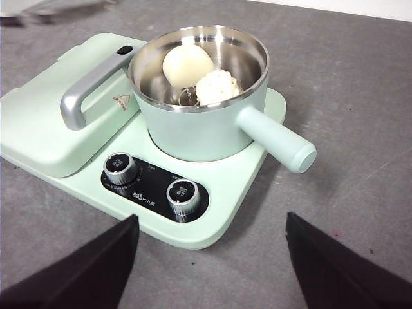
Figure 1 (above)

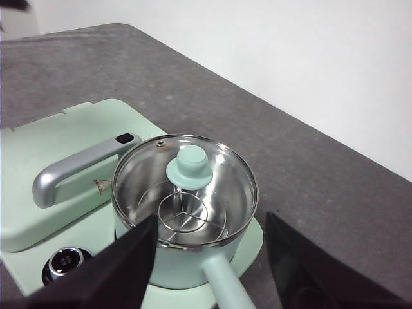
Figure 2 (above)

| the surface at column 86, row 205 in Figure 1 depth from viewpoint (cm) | 37.9 |
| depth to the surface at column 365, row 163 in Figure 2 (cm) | 64.0 |
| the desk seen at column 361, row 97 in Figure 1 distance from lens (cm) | 47.1 |
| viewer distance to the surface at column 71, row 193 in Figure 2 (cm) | 33.8 |
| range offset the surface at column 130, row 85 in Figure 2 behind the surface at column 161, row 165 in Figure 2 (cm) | 35.1 |
